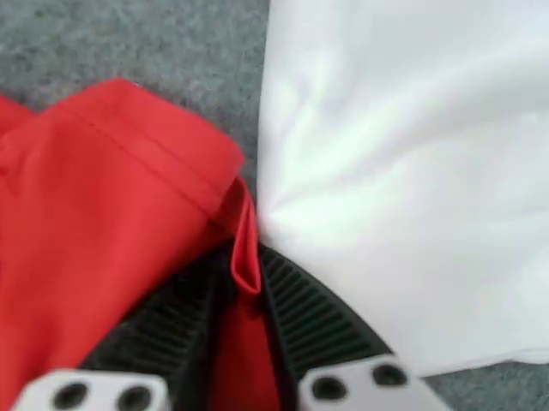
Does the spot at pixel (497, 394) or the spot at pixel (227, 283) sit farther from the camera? the spot at pixel (497, 394)
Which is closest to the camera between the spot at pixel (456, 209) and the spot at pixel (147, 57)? the spot at pixel (147, 57)
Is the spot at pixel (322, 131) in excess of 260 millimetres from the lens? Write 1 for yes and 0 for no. 0
